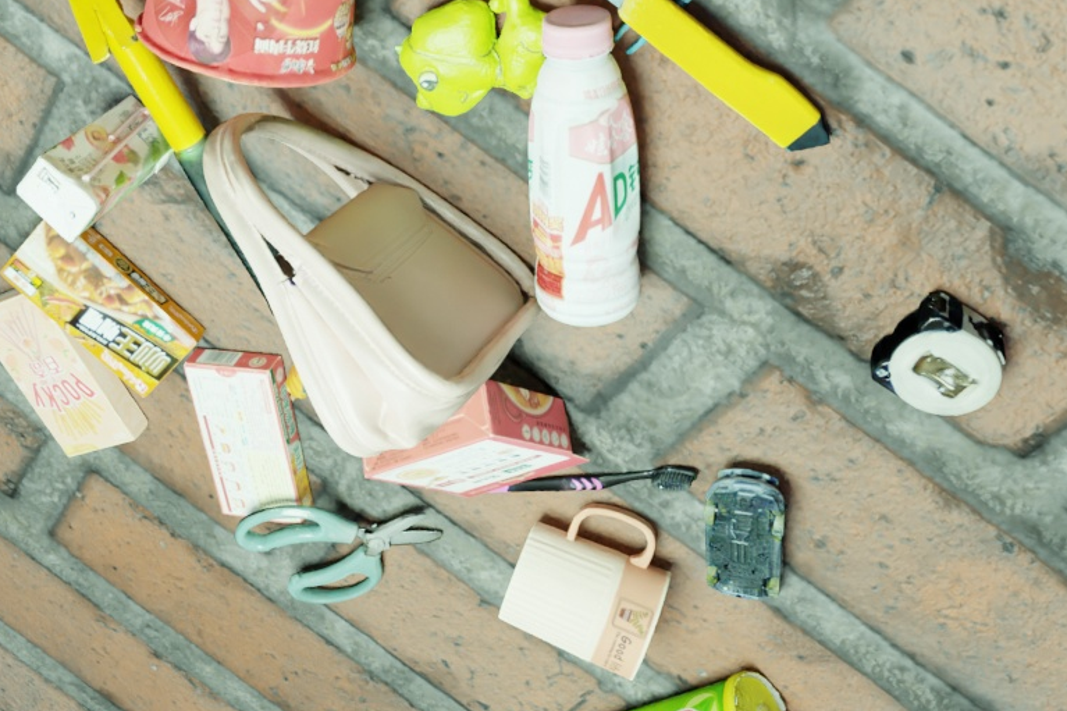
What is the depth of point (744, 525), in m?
0.879
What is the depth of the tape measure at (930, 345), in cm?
77.5
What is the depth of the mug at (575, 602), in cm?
94.8
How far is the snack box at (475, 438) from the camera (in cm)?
91.4
